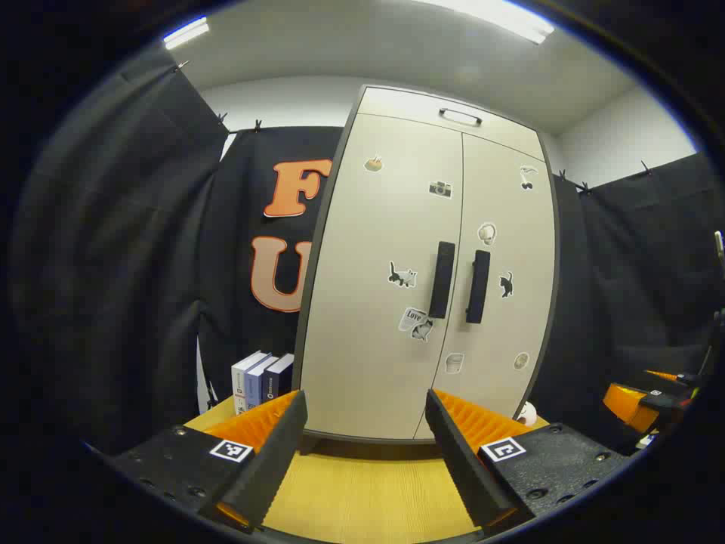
More than 100 cm between the camera and the matching handle @ (477, 286)?
a. No b. Yes
Answer: a
More than 80 cm between the camera and the point at (352, 409)?
a. No b. Yes
Answer: a
More than 20 cm between the camera and the beige double-door shoe cabinet @ (377, 317)?
a. Yes b. No
Answer: a
More than 100 cm between the camera and the point at (322, 264)?
a. No b. Yes
Answer: a
More than 70 cm between the camera and the black vertical handle @ (442, 279)?
a. No b. Yes
Answer: a
